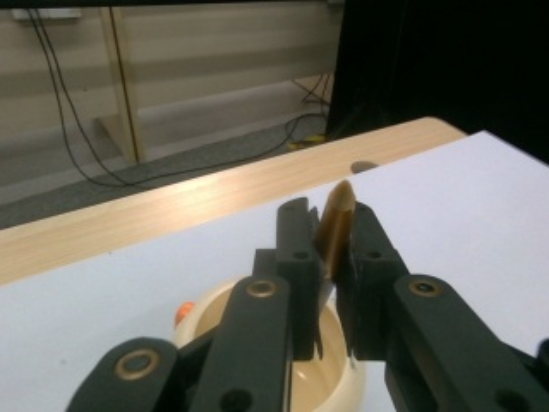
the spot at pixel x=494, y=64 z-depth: 107.1 cm
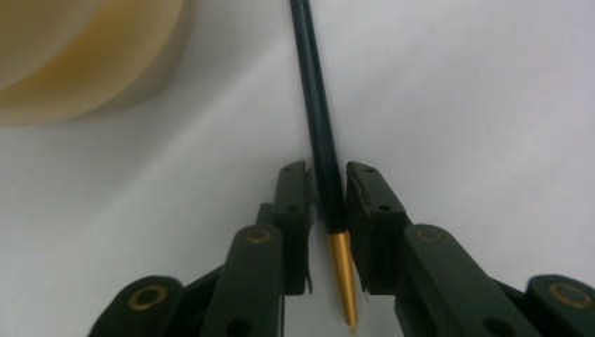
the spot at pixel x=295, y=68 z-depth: 10.1 cm
